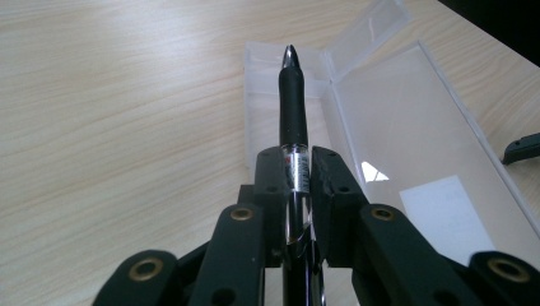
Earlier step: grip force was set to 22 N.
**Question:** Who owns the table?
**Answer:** The photo can't show who owns the table.

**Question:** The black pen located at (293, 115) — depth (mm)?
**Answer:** Somewhere near 113 mm.

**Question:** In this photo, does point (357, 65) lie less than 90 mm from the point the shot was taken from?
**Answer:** No.

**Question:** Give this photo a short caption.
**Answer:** Gripper holding a pen near an open clear case

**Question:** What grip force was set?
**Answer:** 22 N

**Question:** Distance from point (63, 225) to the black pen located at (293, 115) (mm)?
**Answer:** Close to 140 mm.

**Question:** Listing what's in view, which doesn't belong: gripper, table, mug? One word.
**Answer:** Mug

